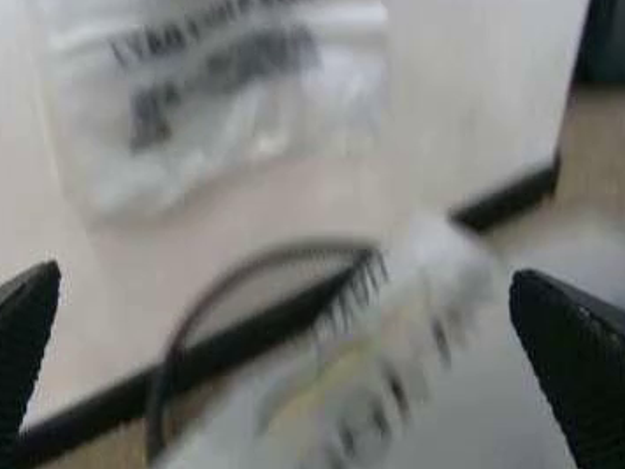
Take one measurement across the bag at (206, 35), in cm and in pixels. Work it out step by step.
Real size ~ 30.2 cm
Opposite edges: (39, 35), (385, 35)
Size in the image = 385 - 39 = 346 px
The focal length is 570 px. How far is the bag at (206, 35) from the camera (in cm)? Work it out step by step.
Depth = focal length * real size / size in the image = 570 * 30.2 / 346 = 49.8 cm
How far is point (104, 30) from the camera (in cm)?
44.8
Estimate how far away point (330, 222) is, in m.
0.690
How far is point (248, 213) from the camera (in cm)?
62.9
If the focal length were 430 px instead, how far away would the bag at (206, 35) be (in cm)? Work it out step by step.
Depth = focal length * real size / size in the image = 430 * 30.2 / 346 = 37.5 cm
